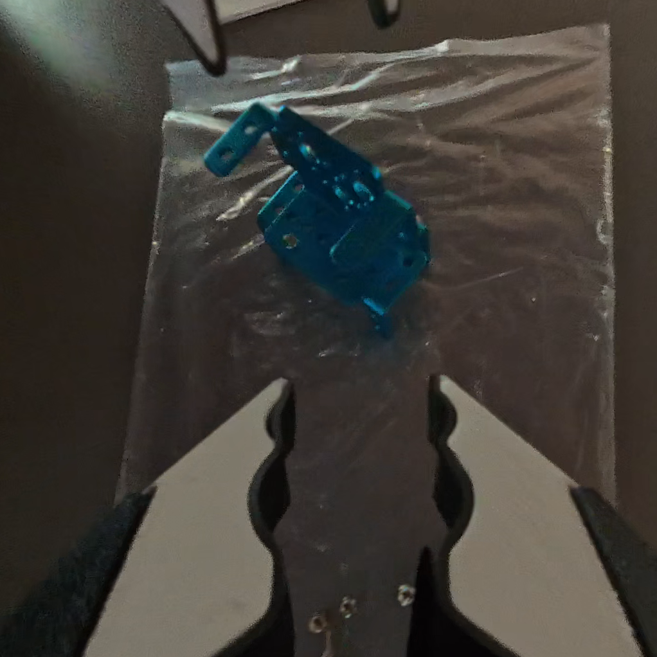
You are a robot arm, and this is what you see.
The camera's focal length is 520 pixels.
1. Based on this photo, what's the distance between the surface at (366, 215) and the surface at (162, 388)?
Looks like 0.103 meters.
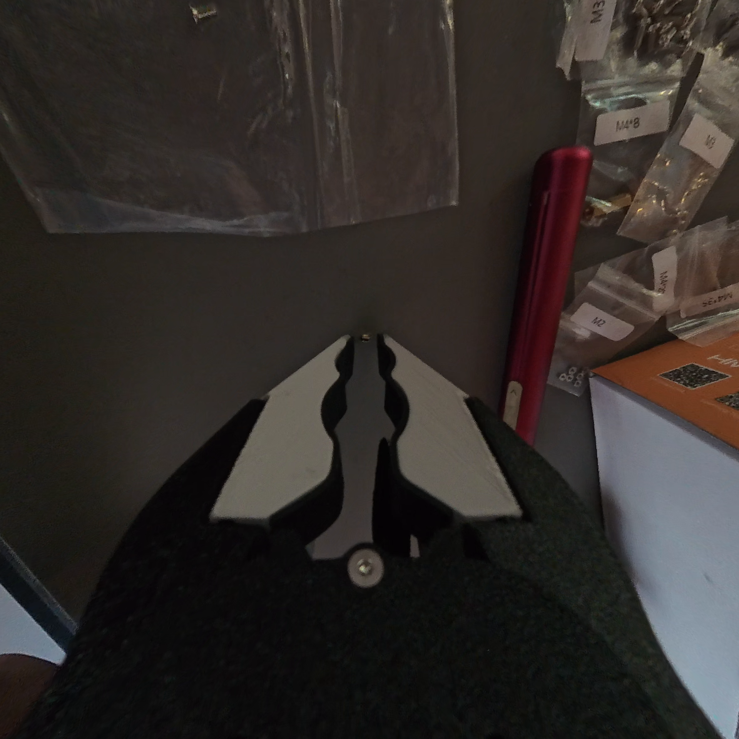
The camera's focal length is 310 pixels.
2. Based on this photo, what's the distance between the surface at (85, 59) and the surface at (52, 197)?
Looks like 0.051 meters.
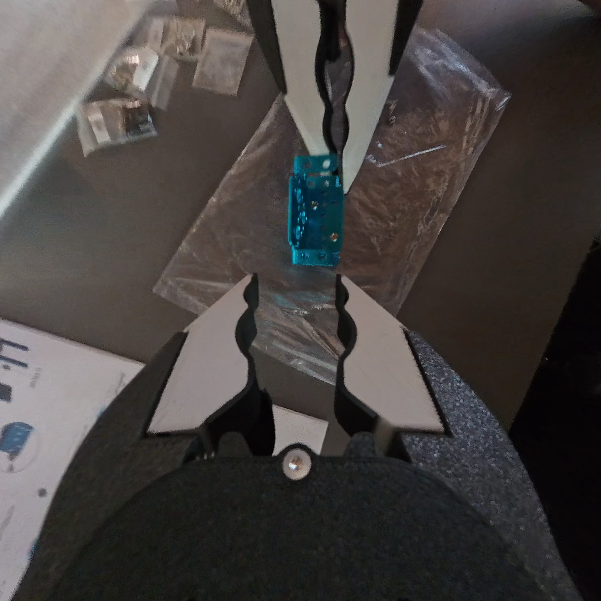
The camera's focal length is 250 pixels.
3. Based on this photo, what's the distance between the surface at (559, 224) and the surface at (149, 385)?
Looks like 0.307 meters.
